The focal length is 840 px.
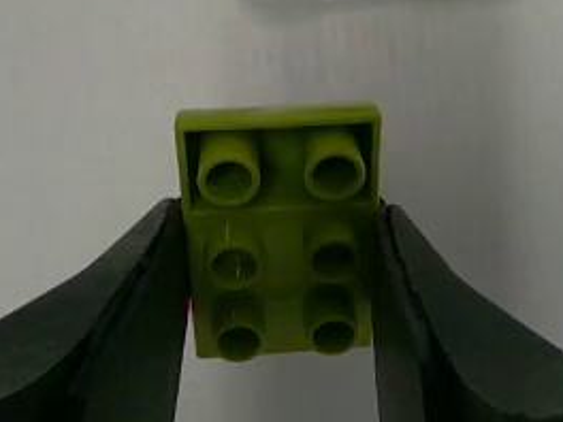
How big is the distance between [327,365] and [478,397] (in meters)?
0.204

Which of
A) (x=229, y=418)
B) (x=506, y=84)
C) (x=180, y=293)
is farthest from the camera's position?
(x=229, y=418)

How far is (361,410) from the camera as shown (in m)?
0.267

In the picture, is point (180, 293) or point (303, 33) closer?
point (180, 293)

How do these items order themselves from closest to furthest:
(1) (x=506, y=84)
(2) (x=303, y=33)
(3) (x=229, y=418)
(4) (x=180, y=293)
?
(4) (x=180, y=293), (1) (x=506, y=84), (2) (x=303, y=33), (3) (x=229, y=418)

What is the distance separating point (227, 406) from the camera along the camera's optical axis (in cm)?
28.3

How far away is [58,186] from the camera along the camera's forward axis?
0.299 m

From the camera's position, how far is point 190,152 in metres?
0.132

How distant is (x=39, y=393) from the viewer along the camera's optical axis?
0.232ft

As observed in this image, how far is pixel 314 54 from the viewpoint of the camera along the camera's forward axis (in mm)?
260

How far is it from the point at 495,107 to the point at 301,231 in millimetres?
127

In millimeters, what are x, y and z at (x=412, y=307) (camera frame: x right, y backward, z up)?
(15, -97, -11)

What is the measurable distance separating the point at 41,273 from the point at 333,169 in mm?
199

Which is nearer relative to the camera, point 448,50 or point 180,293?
point 180,293

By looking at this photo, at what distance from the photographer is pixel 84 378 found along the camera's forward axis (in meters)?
0.080

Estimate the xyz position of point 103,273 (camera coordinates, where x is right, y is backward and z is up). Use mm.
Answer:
(-23, -109, -8)

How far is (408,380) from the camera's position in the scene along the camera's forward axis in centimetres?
9.5

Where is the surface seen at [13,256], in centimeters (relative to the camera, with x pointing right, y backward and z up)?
(-9.6, -30.9, -1.6)

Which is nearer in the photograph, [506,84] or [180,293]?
[180,293]

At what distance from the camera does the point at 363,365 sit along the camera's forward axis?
0.265 metres

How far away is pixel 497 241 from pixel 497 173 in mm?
20

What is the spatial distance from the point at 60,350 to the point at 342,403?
194 millimetres

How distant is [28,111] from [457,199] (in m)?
0.155
